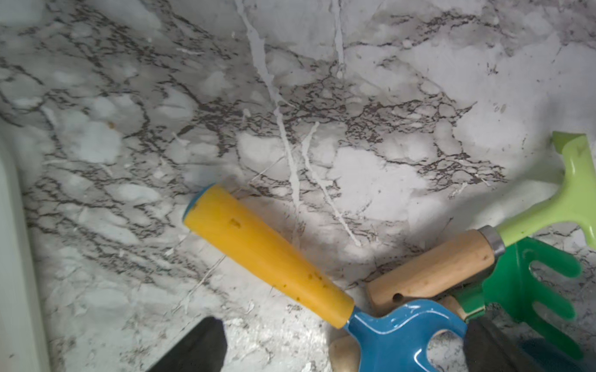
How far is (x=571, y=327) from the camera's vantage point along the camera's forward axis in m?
0.205

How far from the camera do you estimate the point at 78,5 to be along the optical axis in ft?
0.524

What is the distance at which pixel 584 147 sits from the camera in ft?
0.490

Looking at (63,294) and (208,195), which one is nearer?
(208,195)

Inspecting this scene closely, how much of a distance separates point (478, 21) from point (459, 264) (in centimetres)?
14.6

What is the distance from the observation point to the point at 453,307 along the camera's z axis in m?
0.178

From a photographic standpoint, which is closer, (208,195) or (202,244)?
(208,195)

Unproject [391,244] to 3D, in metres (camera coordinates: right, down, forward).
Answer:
(0.063, 0.036, 0.187)

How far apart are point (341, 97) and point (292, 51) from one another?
0.125 feet

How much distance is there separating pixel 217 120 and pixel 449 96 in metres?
0.145

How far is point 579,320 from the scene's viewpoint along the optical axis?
0.205m

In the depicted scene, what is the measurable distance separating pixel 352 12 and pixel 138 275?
0.619 feet

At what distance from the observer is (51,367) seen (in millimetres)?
185

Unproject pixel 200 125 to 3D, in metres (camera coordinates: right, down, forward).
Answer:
(-0.053, -0.032, 0.171)

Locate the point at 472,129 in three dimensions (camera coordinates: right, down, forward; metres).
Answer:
(0.118, -0.035, 0.179)

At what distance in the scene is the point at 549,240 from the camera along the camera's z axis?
0.194 meters

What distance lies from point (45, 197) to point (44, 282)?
0.141ft

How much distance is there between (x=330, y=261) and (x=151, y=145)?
0.122m

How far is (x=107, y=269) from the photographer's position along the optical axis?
0.180 metres

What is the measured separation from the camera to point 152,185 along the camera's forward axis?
0.174 metres
